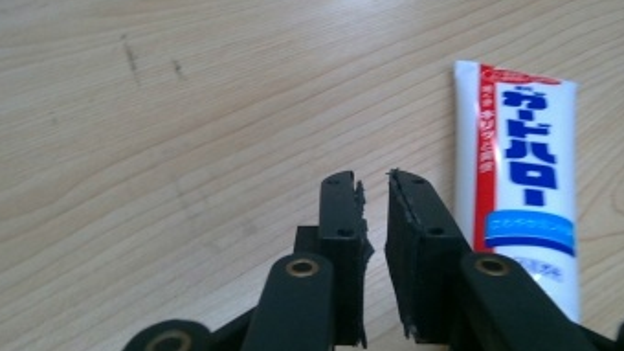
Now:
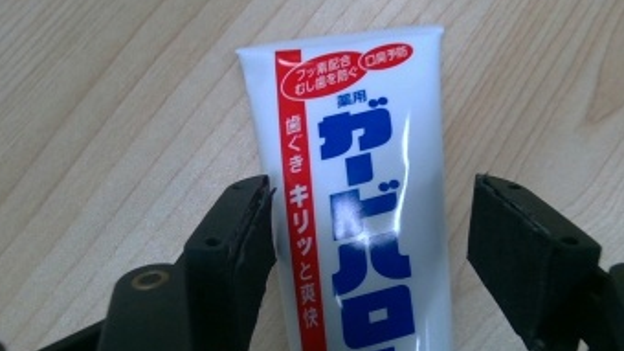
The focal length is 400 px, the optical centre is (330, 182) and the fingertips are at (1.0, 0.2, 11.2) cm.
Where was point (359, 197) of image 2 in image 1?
[524, 124]
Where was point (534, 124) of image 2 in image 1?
out of view
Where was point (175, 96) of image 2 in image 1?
[403, 76]
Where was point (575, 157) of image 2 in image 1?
out of view
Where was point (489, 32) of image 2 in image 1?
[604, 102]
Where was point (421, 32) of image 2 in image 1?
[566, 81]
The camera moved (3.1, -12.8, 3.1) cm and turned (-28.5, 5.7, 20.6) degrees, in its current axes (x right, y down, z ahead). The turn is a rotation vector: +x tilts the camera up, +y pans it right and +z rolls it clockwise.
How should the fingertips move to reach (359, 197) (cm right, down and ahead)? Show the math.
Match in image 1: (524, 124)
Lens distortion: small
With the camera's turn undone = (524, 124) rotated by (28.5, -5.7, -20.6) degrees = (442, -185)
Parallax in y = -185 - 197 = -382 px
Pixels from centre = -185 - 182 = -367 px
Depth = (focal length · move down - pixels from centre · move ahead) / parallax = (400 · (-12.8) - (-367) · 3.1) / (-382) = (-5120 - (-1137.7)) / (-382) = -3982.3 / (-382) = 10.4 cm
Right of the camera = (x - centre x) · depth / focal length = (359 - 330) · 10.4 / 400 = 0.8 cm
Down from the camera = (y - centre y) · depth / focal length = (197 - 182) · 10.4 / 400 = 0.4 cm
Offset = (right, down, depth) - fingertips = (0.8, 0.4, 10.4) - (1.0, 0.2, 11.2) = (-0.2, 0.2, -0.8) cm
Would the fingertips close on that exact spot? yes
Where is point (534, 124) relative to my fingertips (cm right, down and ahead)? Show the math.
Match in image 1: out of view, so can't triangulate
Estimated depth ≈ 12.9 cm
Right of the camera = (x - centre x) · depth / focal length = (534 - 330) · 12.9 / 400 = 6.6 cm
Down from the camera = (y - centre y) · depth / focal length = (124 - 182) · 12.9 / 400 = -1.9 cm
Offset = (right, down, depth) - fingertips = (6.6, -1.9, 12.9) - (1.0, 0.2, 11.2) = (5.6, -2.1, 1.7) cm
Would the fingertips close on that exact spot? no
